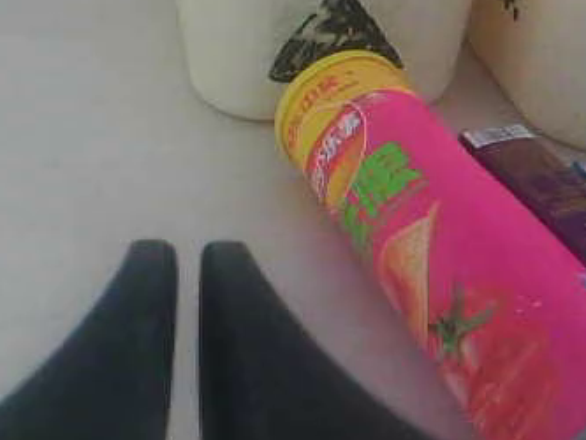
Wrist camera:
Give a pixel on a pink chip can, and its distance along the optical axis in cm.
(486, 293), 32 cm
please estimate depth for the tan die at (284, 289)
not in the image
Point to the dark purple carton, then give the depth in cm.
(565, 213), 35 cm
